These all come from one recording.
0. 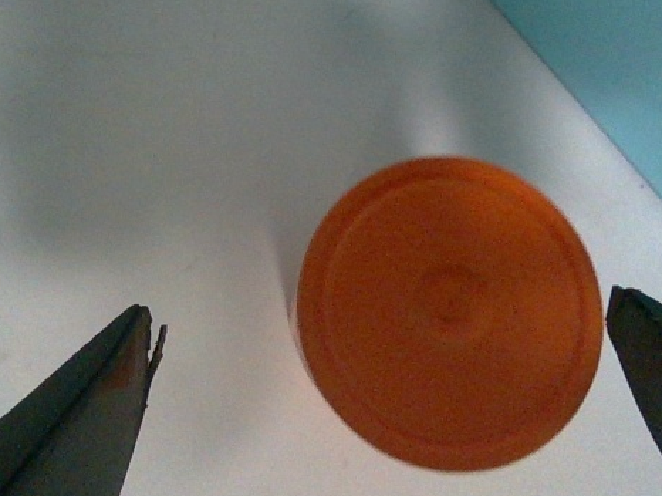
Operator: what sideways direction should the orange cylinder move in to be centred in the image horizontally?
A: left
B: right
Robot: A
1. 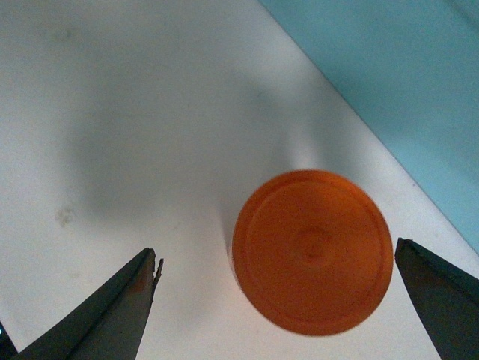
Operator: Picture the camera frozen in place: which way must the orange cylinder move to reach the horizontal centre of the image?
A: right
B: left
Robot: B
